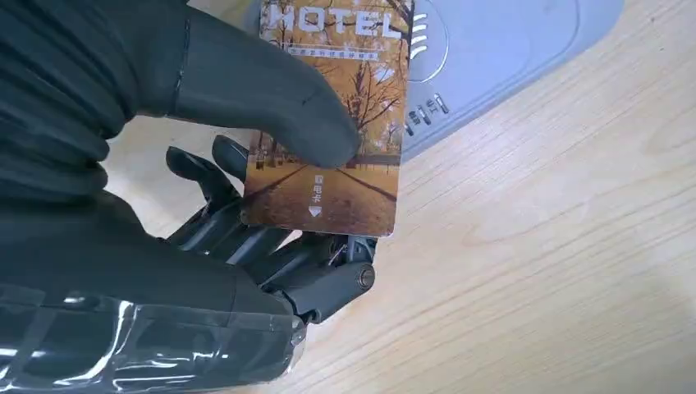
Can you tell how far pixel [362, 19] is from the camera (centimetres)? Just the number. 12.1
